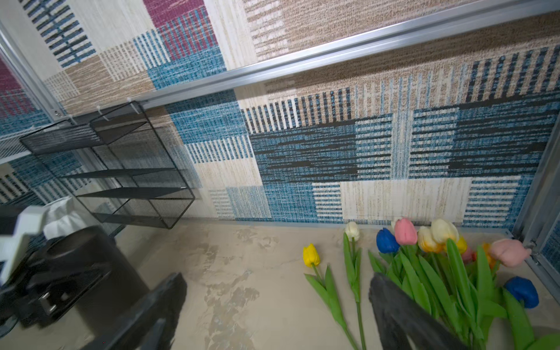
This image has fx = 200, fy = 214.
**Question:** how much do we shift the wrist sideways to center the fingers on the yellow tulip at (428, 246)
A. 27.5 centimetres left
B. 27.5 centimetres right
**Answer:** B.

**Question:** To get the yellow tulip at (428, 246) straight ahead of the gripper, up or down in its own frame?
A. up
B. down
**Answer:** B.

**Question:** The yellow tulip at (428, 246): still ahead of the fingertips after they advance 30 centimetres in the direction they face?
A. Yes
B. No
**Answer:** B.

